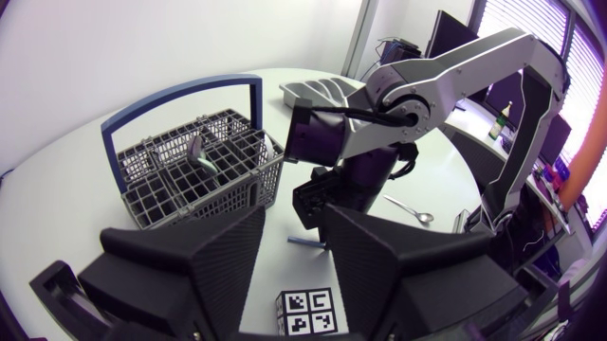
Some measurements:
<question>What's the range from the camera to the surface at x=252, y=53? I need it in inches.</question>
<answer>31.8 inches</answer>
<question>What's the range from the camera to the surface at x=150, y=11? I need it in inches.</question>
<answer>16.2 inches</answer>
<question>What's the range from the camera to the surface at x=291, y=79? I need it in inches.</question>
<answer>32.6 inches</answer>
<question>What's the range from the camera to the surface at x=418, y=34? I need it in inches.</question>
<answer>64.4 inches</answer>
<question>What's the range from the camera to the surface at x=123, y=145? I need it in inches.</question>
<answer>15.7 inches</answer>
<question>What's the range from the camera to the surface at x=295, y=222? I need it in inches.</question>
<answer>13.9 inches</answer>
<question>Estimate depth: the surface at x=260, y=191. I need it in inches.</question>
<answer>12.1 inches</answer>
